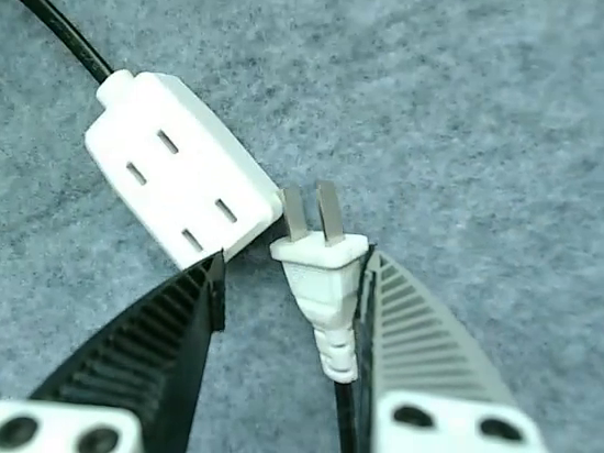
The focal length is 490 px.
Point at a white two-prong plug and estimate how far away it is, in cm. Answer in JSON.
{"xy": [321, 266], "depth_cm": 11.7}
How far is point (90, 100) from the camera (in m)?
0.15
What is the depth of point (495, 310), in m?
0.13
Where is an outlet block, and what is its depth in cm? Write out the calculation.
Location: (182, 173)
Edge pixels: (106, 81), (243, 246)
Apparent size = sqrt((243 - 106)**2 + (246 - 81)**2) = 214 px
Actual size ~ 5.7 cm
Depth = focal length * actual size / apparent size = 490 * 5.7 / 214 = 13.1 cm
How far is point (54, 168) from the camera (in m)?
0.16
